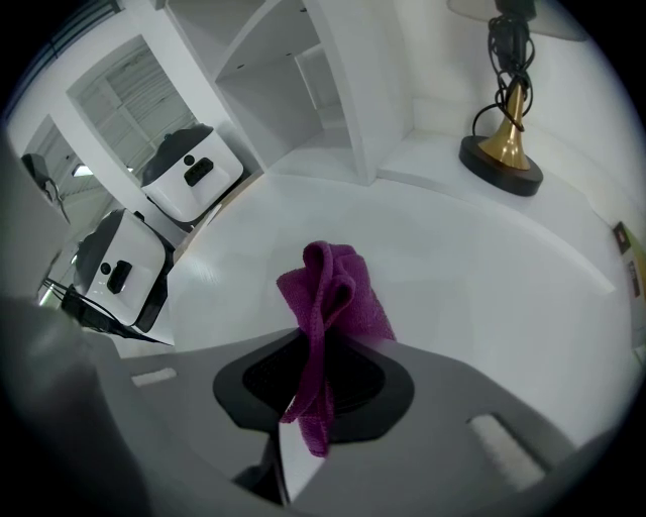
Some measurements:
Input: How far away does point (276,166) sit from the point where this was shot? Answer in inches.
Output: I'd estimate 12.9 inches.
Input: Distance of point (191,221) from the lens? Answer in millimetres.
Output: Roughly 666 millimetres.
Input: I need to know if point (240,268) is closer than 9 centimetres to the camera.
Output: nope
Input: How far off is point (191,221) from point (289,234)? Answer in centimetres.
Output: That's roughly 81.4 centimetres.
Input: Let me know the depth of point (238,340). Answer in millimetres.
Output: Roughly 140 millimetres from the viewpoint.
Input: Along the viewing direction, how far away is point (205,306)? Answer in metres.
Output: The camera is 0.181 metres from point (205,306).
